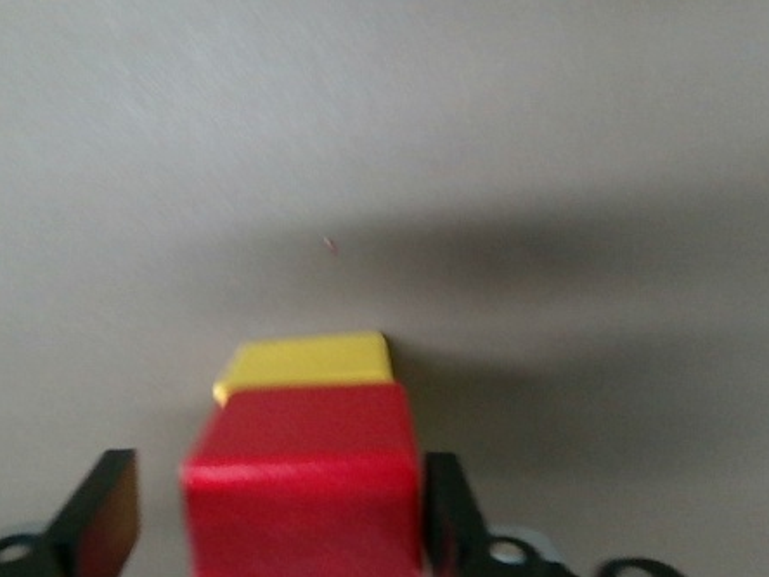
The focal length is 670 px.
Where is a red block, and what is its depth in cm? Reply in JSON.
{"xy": [300, 475], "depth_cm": 13.8}
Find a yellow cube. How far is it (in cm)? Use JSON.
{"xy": [348, 357], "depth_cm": 20.5}
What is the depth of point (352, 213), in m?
0.219
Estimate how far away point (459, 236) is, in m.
0.218
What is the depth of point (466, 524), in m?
0.122
